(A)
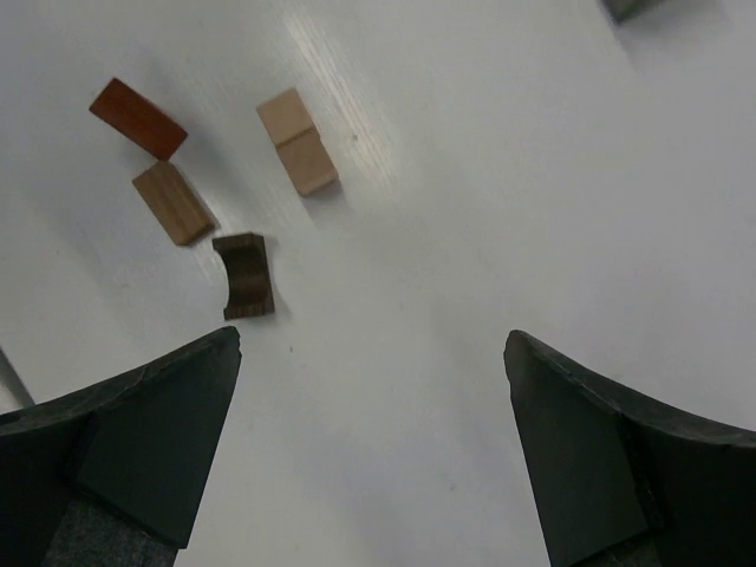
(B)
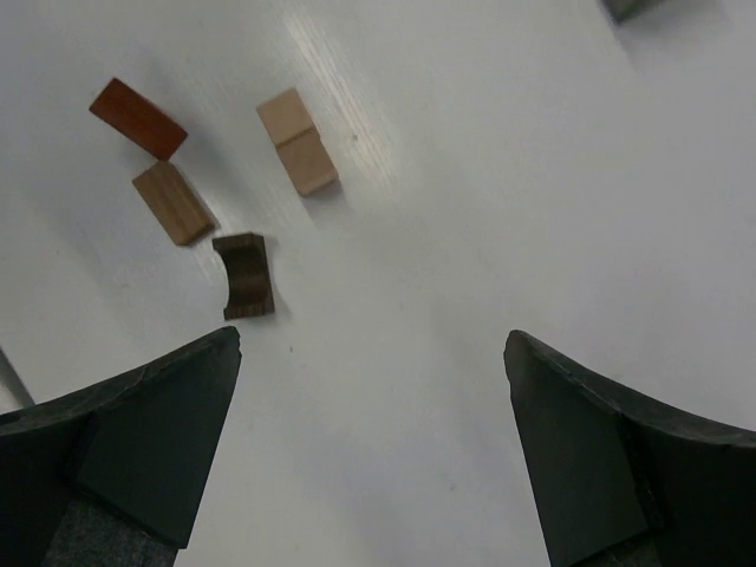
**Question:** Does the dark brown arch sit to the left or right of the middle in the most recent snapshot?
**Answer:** left

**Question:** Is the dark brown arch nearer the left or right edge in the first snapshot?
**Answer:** left

